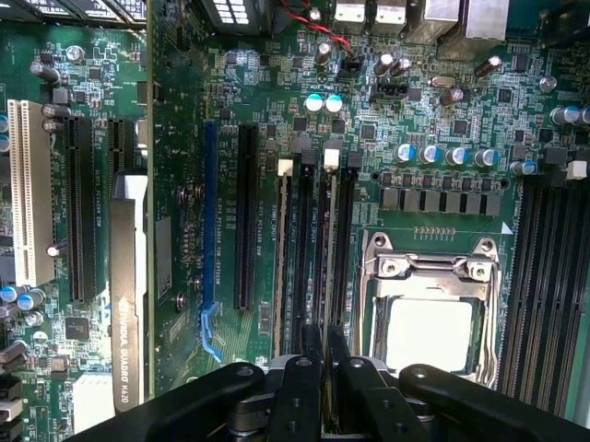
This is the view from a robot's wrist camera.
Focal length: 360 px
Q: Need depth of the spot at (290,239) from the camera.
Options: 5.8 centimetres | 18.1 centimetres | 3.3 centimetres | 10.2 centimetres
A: 18.1 centimetres
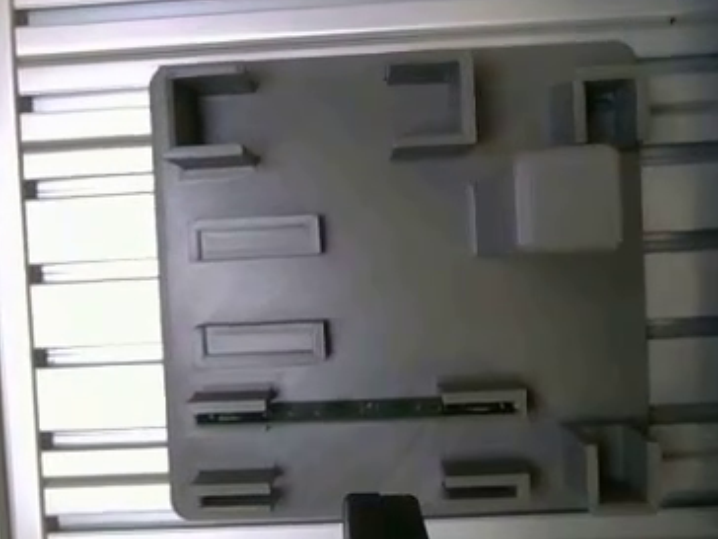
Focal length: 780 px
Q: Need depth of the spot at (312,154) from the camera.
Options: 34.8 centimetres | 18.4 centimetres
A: 34.8 centimetres
